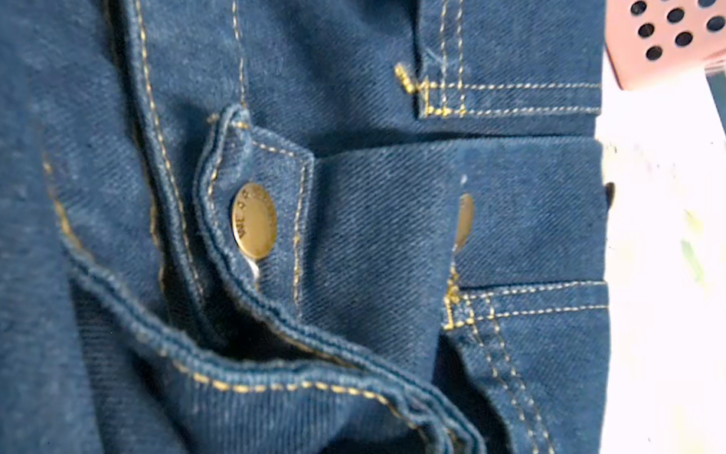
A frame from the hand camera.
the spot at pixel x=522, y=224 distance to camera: 176 mm.
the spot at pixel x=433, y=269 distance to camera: 139 mm.
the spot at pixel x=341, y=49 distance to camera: 152 mm.
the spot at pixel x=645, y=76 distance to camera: 422 mm.
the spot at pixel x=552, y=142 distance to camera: 189 mm.
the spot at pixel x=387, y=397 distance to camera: 111 mm.
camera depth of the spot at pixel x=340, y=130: 150 mm.
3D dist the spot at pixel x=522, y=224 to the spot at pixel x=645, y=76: 296 mm.
